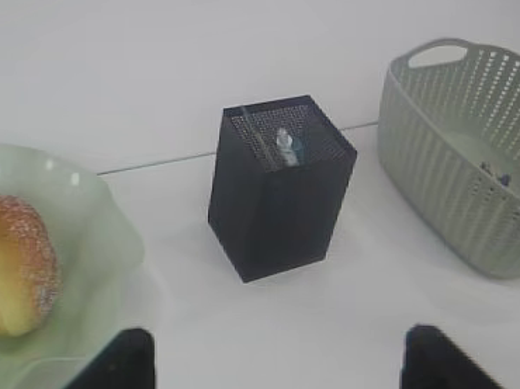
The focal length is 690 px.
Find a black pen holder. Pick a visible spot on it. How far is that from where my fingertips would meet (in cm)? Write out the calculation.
Where the fingertips would meet: at (280, 375), depth ≈ 12.0 cm
Black pen holder: at (286, 160), depth ≈ 44.5 cm
Ahead = object depth − fingertip depth = 44.5 − 12.0 = 32.5 cm
Right of the fingertips ≈ 1.0 cm
Down from the fingertips ≈ -5.3 cm
Total distance = √(ahead² + right² + down²) = √(32.5² + 1.0² + (-5.3)²) = 32.9 cm
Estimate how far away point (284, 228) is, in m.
0.48
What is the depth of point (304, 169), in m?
0.45
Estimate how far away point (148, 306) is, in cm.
48.0
